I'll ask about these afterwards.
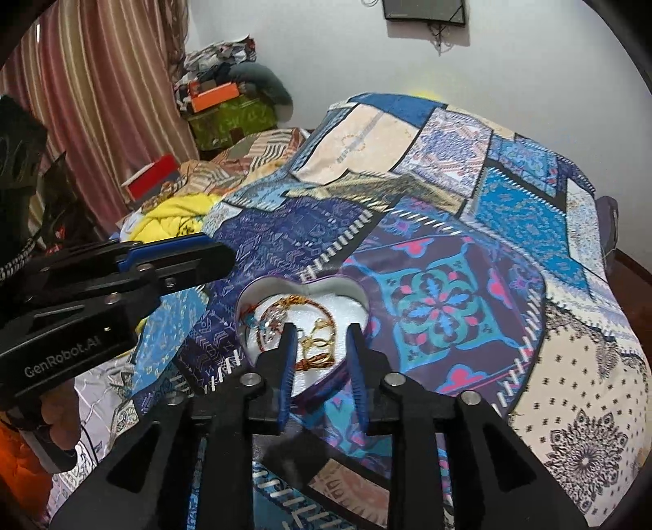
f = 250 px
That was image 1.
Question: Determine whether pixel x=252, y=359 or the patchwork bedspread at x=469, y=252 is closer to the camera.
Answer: pixel x=252, y=359

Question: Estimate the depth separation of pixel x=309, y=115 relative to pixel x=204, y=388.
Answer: roughly 1279 mm

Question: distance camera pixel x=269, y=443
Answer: roughly 141 mm

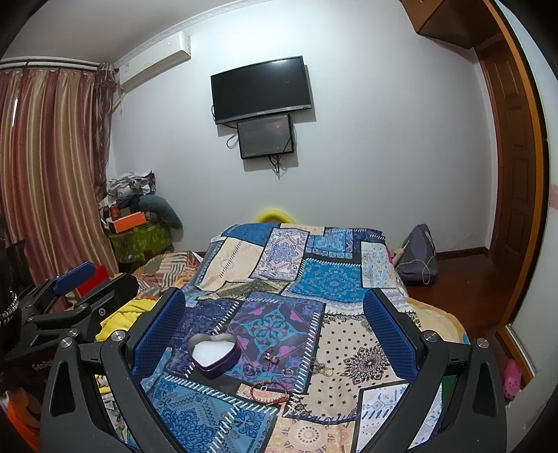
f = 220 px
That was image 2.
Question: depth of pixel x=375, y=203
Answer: roughly 1501 mm

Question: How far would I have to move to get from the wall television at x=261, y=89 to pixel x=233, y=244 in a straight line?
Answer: roughly 1178 mm

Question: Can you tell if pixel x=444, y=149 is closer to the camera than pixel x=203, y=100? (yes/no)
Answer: yes

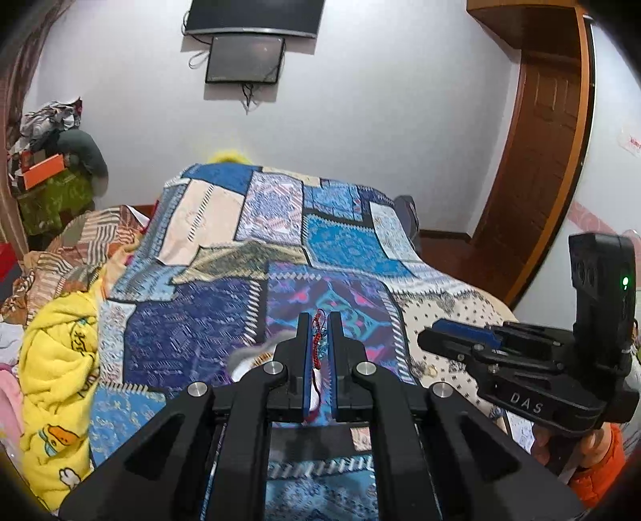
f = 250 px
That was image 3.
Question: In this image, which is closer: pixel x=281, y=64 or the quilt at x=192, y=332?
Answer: the quilt at x=192, y=332

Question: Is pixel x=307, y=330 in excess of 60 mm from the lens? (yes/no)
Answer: yes

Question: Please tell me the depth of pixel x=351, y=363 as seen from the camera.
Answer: roughly 83 mm

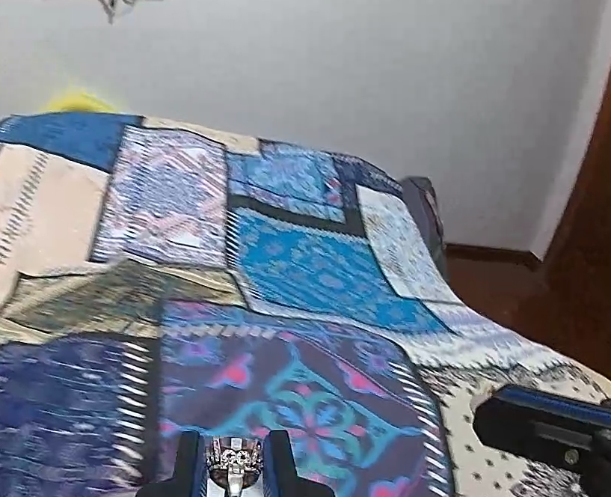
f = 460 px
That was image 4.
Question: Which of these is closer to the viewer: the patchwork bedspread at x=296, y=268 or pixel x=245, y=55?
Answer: the patchwork bedspread at x=296, y=268

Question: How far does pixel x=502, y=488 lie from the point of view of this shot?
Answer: roughly 288 mm

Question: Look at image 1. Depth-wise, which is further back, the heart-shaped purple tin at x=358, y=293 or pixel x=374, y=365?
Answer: the heart-shaped purple tin at x=358, y=293

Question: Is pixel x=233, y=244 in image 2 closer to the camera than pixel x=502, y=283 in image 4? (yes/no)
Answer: yes

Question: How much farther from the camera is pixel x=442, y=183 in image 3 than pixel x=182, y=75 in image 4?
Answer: 411 mm

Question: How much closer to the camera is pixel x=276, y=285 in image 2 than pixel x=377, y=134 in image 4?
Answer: 1007 mm

